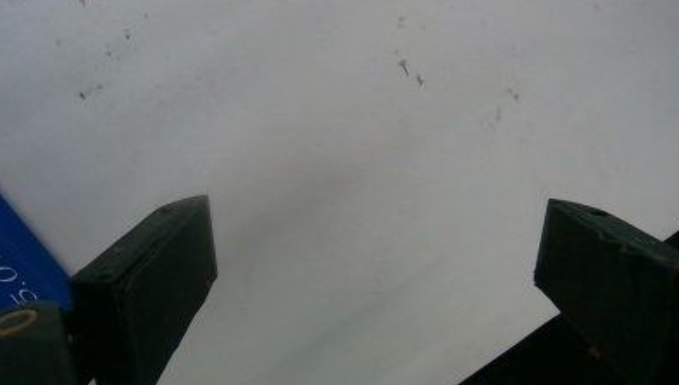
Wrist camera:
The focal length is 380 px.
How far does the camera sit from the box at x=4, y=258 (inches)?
5.4 inches
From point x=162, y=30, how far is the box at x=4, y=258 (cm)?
10.9 centimeters
